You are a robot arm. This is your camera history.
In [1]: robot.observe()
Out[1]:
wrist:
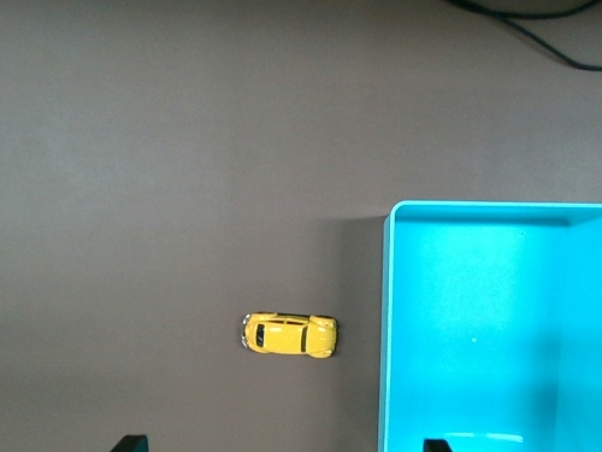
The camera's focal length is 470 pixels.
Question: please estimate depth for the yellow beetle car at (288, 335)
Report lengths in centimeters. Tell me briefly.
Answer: Approximately 53 cm.

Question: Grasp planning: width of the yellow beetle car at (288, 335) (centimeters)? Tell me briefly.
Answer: Probably around 5 cm.

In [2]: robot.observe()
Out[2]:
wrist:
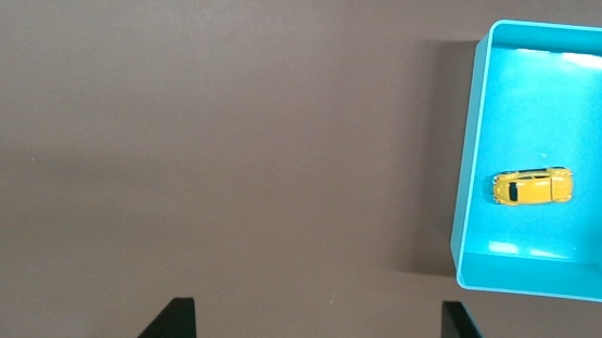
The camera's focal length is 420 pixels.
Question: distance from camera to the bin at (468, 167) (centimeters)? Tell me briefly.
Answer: About 53 cm from the camera.

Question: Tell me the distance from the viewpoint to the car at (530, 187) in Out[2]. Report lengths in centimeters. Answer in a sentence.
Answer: I'd say 55 cm.

